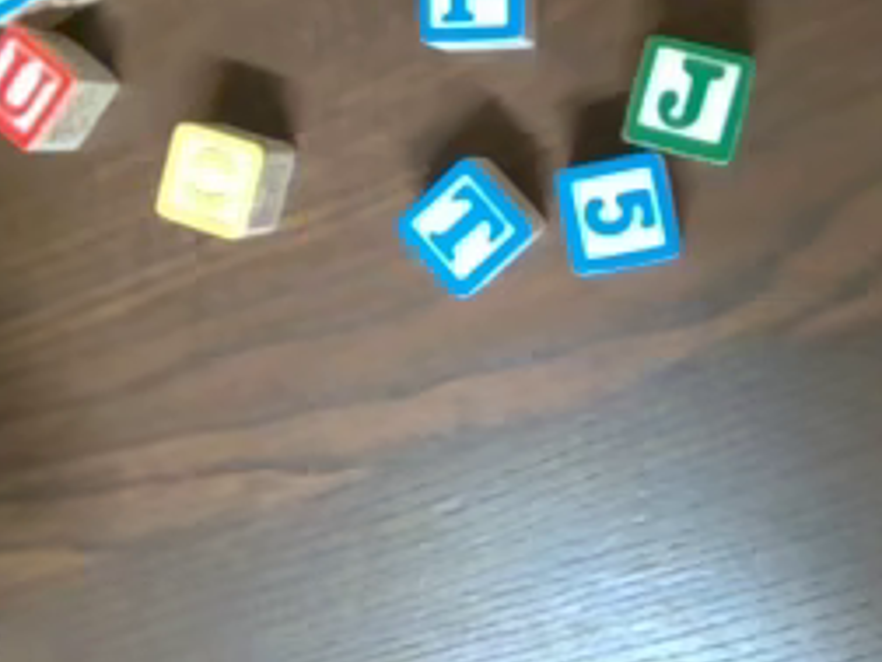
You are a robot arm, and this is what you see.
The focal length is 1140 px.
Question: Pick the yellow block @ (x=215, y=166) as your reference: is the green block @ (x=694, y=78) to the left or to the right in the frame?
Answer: right

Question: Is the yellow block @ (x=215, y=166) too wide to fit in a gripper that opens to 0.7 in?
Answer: yes

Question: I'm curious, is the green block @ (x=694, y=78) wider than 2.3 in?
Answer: no

